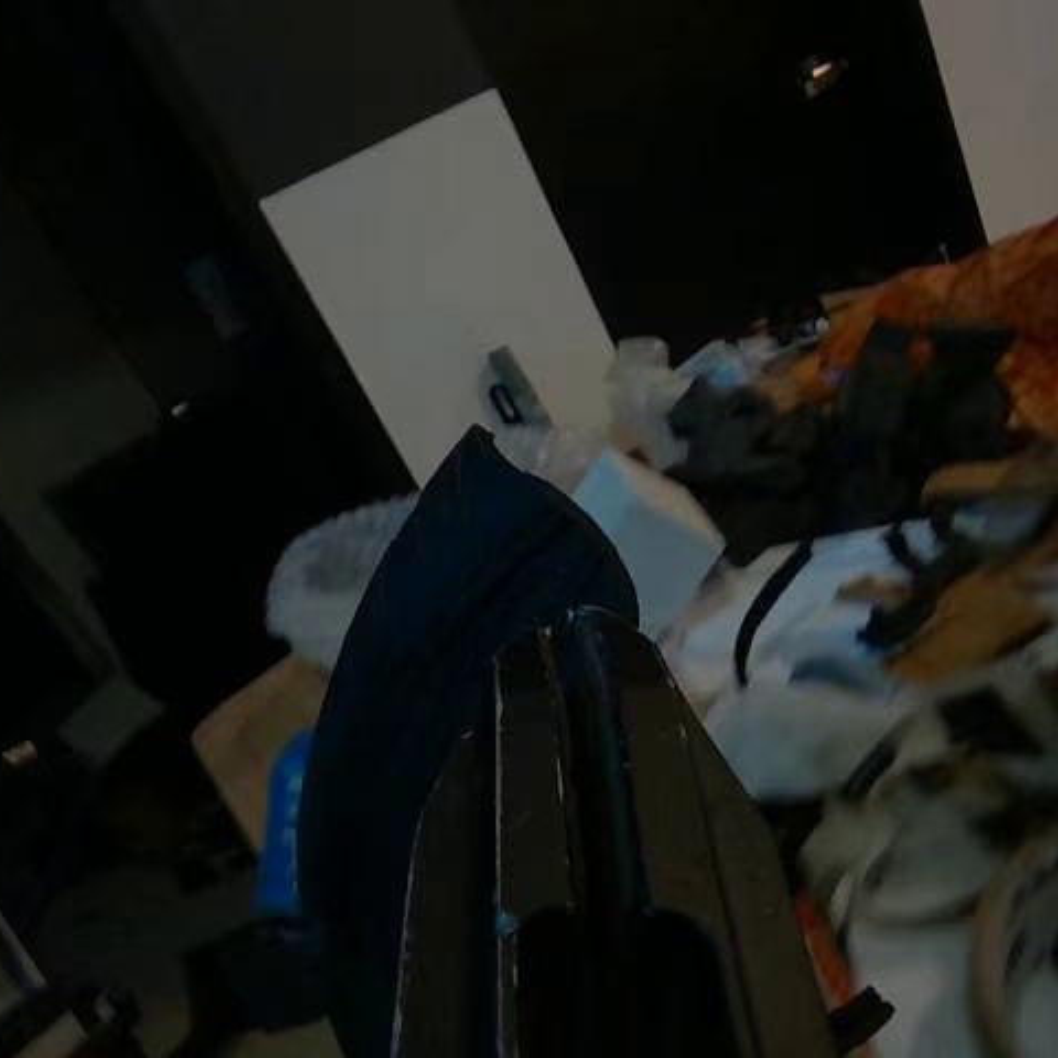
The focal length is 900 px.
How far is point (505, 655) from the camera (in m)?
0.096
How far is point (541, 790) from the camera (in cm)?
7.5
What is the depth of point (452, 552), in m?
0.123
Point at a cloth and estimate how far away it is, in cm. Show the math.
Location: (419, 642)
Edges: (315, 927), (563, 495)
Apparent size = sqrt((563 - 315)**2 + (927 - 495)**2) = 498 px
True size ~ 7.1 cm
Depth = focal length * true size / apparent size = 900 * 7.1 / 498 = 12.8 cm
